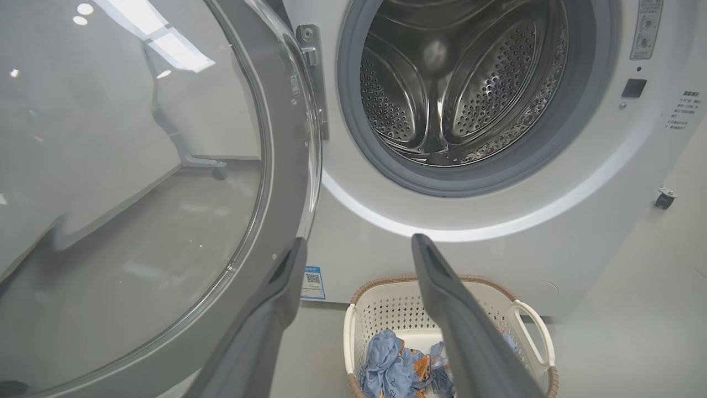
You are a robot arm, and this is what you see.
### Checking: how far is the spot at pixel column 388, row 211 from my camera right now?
17.9 in

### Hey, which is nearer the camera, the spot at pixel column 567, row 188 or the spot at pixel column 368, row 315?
The spot at pixel column 567, row 188

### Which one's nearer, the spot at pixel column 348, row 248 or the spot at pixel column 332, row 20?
The spot at pixel column 332, row 20

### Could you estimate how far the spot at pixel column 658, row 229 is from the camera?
30.6 in

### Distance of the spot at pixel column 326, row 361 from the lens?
19.6 in

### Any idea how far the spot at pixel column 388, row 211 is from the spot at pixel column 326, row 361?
11.9 in

